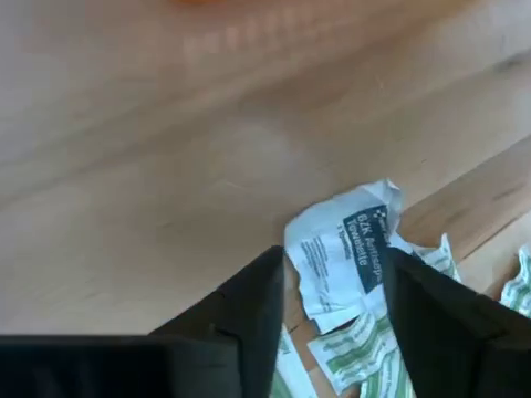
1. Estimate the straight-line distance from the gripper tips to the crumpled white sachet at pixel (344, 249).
Something like 38 millimetres.
